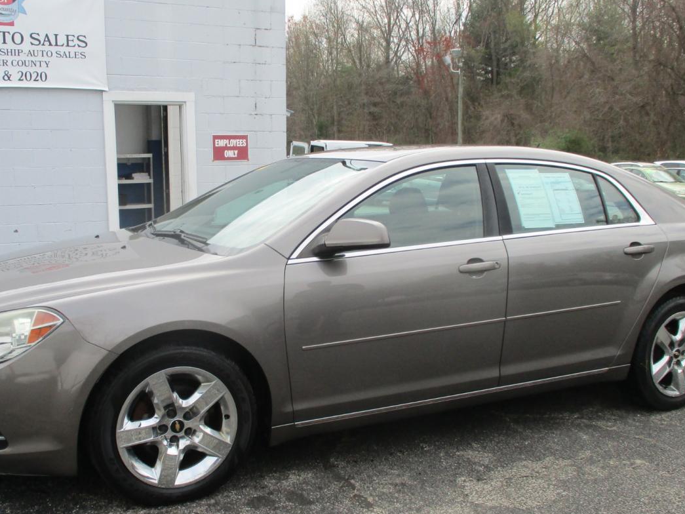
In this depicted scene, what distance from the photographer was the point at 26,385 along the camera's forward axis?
9.45ft

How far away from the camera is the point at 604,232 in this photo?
14.0ft

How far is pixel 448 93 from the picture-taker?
48.3 metres

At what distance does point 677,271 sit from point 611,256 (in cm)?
48

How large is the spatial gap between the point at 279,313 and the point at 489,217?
1296mm

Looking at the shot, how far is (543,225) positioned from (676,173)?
20321 mm

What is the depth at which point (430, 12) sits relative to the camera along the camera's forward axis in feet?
160

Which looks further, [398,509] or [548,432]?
[548,432]

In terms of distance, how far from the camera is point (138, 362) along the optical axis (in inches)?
119

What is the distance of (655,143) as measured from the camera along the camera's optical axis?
35.1 m

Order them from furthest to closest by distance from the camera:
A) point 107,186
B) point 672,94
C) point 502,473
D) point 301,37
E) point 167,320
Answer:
1. point 301,37
2. point 672,94
3. point 107,186
4. point 502,473
5. point 167,320

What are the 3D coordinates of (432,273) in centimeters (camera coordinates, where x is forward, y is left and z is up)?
(366, -42, -8)

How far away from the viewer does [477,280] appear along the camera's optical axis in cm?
377

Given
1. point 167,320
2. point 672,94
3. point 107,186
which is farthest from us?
point 672,94

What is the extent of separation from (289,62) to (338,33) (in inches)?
146

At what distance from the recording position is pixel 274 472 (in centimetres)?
356

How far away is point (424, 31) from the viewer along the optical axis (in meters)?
48.8

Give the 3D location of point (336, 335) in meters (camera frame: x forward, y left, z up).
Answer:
(3.42, 0.03, -0.35)

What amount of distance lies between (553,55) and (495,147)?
125 feet

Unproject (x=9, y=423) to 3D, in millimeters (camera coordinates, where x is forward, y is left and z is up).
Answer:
(2890, 1291, -647)

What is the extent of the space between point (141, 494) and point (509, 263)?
6.77 ft

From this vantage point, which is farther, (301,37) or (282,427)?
(301,37)

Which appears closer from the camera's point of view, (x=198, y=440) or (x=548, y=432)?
(x=198, y=440)
